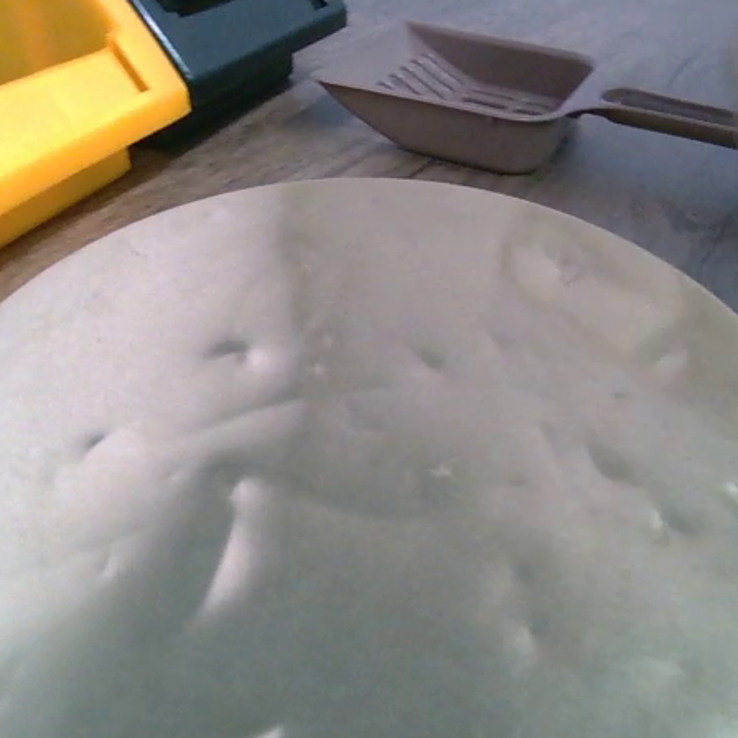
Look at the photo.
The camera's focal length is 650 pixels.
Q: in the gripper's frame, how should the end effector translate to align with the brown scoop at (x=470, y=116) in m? right 0.041, then up 0.063
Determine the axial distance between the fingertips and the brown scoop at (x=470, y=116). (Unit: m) 0.174
